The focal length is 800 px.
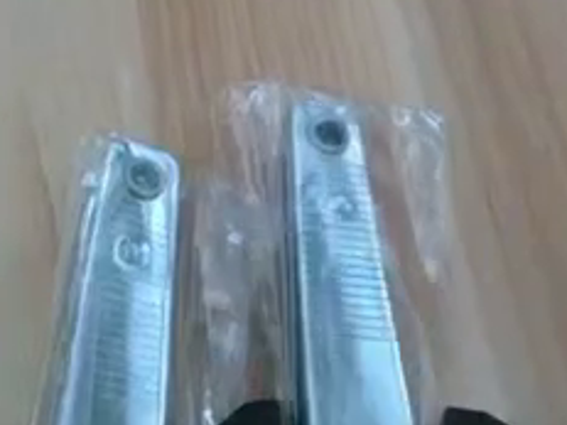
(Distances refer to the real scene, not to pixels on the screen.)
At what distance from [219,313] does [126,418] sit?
21 millimetres

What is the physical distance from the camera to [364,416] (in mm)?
101

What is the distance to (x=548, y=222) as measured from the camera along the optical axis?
0.398 feet

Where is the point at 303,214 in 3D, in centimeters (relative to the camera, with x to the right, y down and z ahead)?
(0.3, 0.1, 11.4)

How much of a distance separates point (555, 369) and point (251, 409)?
0.04 meters

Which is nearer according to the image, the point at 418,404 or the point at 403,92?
the point at 418,404

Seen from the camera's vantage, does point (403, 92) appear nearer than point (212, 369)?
No

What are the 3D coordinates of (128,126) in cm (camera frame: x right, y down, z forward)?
(-2.4, -1.3, 12.3)

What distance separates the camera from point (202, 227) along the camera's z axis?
0.384ft

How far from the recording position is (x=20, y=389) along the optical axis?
10.5 centimetres

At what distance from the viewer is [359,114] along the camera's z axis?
12.7 cm

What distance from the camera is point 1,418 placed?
104 millimetres

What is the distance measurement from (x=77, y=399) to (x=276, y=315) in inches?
1.16

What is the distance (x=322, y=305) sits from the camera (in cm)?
10.7

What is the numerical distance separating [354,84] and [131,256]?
0.05 m

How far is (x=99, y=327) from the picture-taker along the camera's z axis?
104 millimetres
